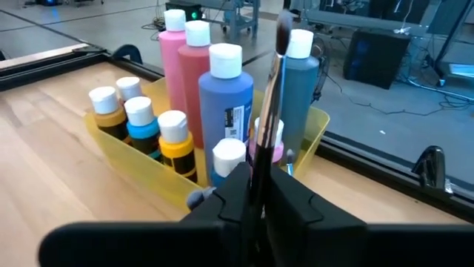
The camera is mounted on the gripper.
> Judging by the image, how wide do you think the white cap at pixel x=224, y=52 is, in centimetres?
About 2.6 cm.
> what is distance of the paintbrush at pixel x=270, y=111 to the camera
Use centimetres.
Somewhere near 8.8 cm.
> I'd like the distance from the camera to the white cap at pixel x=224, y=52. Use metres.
Its depth is about 0.195 m.
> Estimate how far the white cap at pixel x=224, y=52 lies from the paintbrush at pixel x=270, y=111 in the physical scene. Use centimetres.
Straight line: 12.3 cm.
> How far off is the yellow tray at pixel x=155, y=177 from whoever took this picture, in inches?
Roughly 9.8 in.
